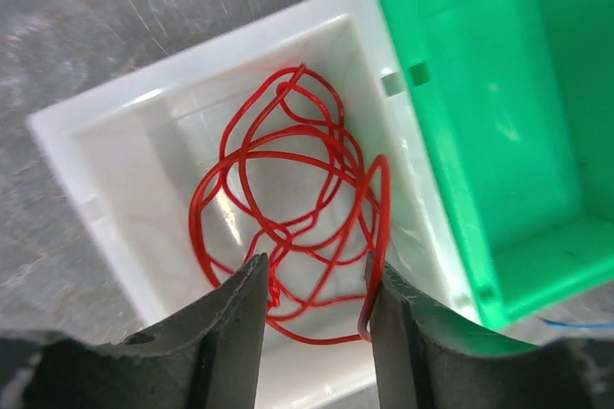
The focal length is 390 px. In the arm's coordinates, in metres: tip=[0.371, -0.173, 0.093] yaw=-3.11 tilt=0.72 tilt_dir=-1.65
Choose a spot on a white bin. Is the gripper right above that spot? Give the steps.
White bin: pixel (128, 137)
Going straight down, the gripper lands at: (306, 230)
Gap right in the picture: about -0.082 m
Gap up in the picture: about 0.050 m
Picture right, in the arm's axes = (cos(yaw), sin(yaw)) = (cos(-3.11), sin(-3.11)) = (-1.000, -0.032)
Picture up, in the arm's axes = (-sin(yaw), cos(yaw)) = (0.032, -1.000)
Move = gap right * picture right + gap up * picture up = -0.082 * (-1.000, -0.032) + 0.050 * (0.032, -1.000) = (0.084, -0.047) m
New position = tip + move = (0.371, -0.173) + (0.084, -0.047) = (0.455, -0.220) m
Length of the move = sqrt(0.084^2 + (-0.047)^2) = 0.096 m
Lined up (within 0.02 m)? 0.096 >= 0.02, so no
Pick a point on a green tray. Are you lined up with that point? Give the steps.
Green tray: pixel (551, 80)
Going straight down, the gripper lands at: (306, 230)
Gap right in the picture: about 0.139 m
Gap up in the picture: about 0.083 m
Picture right, in the arm's axes = (cos(yaw), sin(yaw)) = (cos(-3.11), sin(-3.11)) = (-1.000, -0.032)
Picture up, in the arm's axes = (-sin(yaw), cos(yaw)) = (0.032, -1.000)
Move = gap right * picture right + gap up * picture up = 0.139 * (-1.000, -0.032) + 0.083 * (0.032, -1.000) = (-0.136, -0.087) m
New position = tip + move = (0.371, -0.173) + (-0.136, -0.087) = (0.235, -0.260) m
Length of the move = sqrt((-0.136)^2 + (-0.087)^2) = 0.161 m
Lined up (within 0.02 m)? 0.161 >= 0.02, so no
